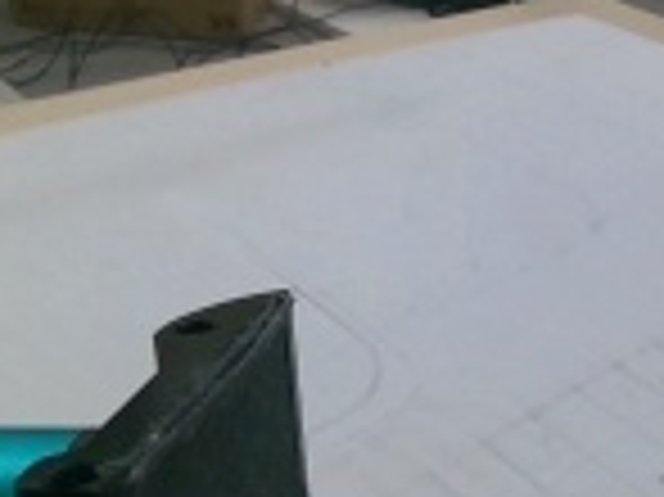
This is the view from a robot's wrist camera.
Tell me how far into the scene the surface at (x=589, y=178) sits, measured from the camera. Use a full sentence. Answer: The distance between the lens and the surface at (x=589, y=178) is 417 mm.
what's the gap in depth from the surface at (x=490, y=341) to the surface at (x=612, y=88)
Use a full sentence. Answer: The range offset of the surface at (x=612, y=88) beyond the surface at (x=490, y=341) is 194 mm.
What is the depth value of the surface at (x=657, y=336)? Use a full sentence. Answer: The photo places the surface at (x=657, y=336) at a depth of 315 mm.
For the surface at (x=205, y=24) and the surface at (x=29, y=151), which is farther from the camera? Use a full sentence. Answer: Of the surface at (x=205, y=24) and the surface at (x=29, y=151), the one farther from the camera is the surface at (x=205, y=24).
